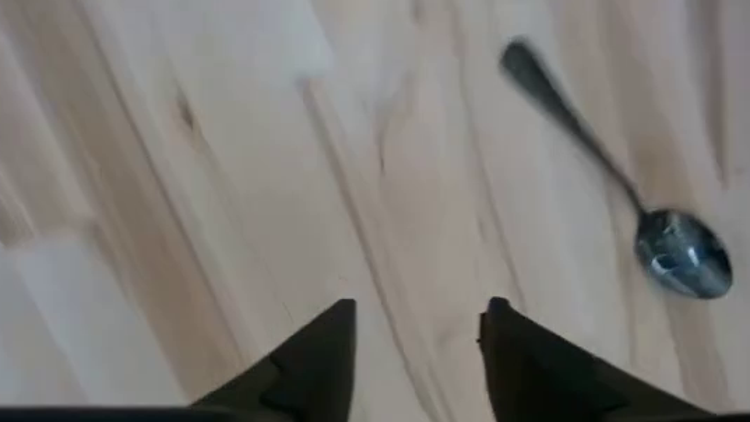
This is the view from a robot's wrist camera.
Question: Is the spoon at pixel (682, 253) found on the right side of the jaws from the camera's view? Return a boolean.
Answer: true

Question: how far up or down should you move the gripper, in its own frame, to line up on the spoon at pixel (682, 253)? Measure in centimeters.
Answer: Shift 3.2 cm down.

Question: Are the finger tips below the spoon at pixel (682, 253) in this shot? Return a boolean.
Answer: True.

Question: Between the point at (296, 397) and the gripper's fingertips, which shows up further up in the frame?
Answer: In the frame, the gripper's fingertips appear further up.

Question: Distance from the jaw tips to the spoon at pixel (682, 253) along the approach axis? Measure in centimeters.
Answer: I'd say 12.3 cm.

